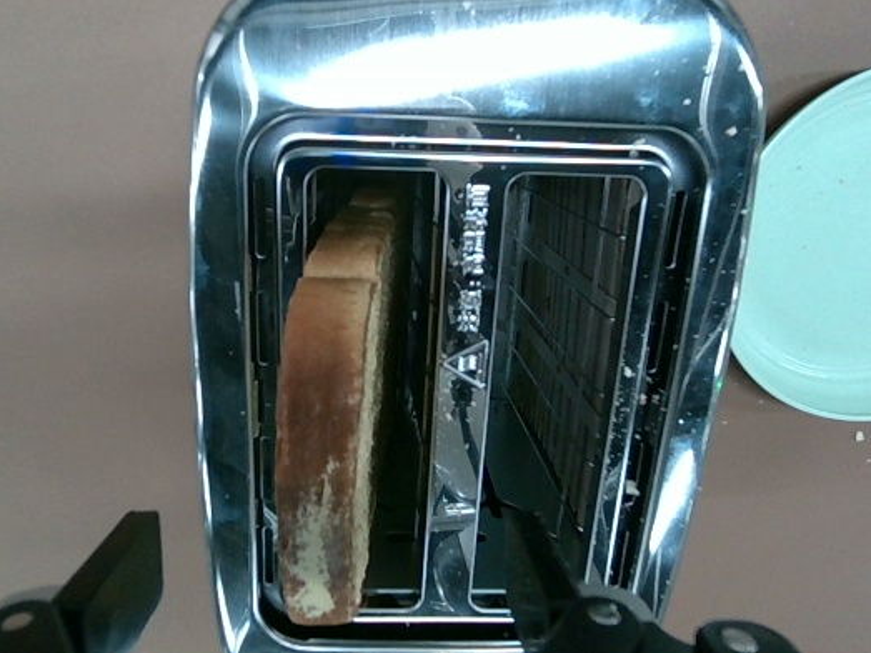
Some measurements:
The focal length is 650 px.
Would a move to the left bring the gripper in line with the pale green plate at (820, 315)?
no

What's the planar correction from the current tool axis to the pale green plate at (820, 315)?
right by 267 millimetres / up by 26 millimetres

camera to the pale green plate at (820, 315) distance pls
369 millimetres

